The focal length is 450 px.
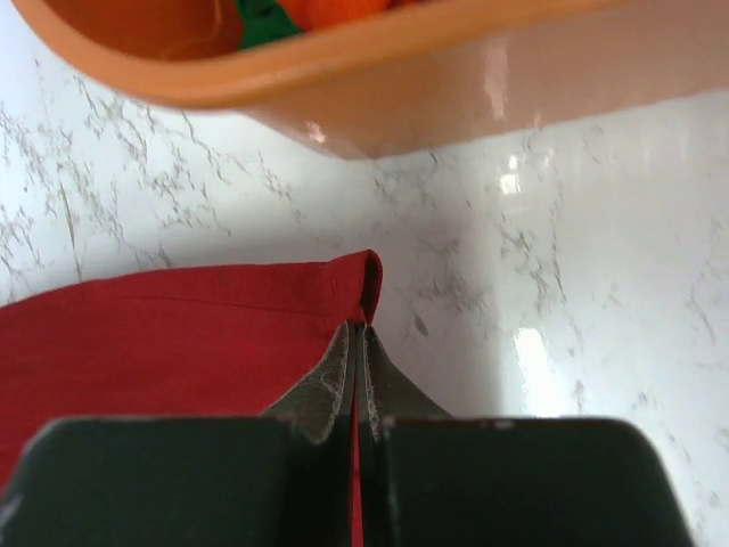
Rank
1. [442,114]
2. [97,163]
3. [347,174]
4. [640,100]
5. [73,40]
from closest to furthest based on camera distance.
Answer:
[73,40] < [442,114] < [640,100] < [347,174] < [97,163]

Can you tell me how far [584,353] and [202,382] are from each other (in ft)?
0.766

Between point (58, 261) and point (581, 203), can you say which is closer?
point (581, 203)

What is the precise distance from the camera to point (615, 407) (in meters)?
0.235

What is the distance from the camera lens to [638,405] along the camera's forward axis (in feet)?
0.762

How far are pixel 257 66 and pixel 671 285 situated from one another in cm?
22.9

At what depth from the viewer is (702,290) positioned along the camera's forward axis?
0.224 m

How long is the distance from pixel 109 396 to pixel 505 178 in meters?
0.299

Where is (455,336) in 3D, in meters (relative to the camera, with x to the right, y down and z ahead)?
(0.053, 0.036, 0.256)

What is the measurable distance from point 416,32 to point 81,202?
314mm

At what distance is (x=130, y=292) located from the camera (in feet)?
0.957

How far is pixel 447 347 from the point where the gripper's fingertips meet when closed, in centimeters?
12.1

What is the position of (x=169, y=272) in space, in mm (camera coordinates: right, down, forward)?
(-121, -1, 278)

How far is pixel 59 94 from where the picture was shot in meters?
0.329

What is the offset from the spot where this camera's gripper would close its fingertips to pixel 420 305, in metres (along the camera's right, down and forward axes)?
(0.036, -0.002, 0.112)

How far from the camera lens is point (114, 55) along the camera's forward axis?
110mm

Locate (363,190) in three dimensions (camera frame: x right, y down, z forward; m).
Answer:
(0.001, -0.051, 0.269)

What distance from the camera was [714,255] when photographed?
223mm

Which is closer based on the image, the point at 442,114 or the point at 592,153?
the point at 442,114

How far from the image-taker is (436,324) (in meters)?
0.259

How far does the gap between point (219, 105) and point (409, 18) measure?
48mm

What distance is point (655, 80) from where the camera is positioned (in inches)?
7.35

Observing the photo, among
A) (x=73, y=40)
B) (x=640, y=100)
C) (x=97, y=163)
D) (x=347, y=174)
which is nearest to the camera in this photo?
(x=73, y=40)

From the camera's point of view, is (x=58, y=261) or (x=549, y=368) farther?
(x=58, y=261)

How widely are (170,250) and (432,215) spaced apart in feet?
0.589

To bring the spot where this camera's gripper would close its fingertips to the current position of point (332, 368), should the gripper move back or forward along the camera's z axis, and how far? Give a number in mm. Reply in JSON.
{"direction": "back", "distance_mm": 45}

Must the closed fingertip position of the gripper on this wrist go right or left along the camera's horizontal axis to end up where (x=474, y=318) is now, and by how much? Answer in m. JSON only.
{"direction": "right", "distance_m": 0.066}
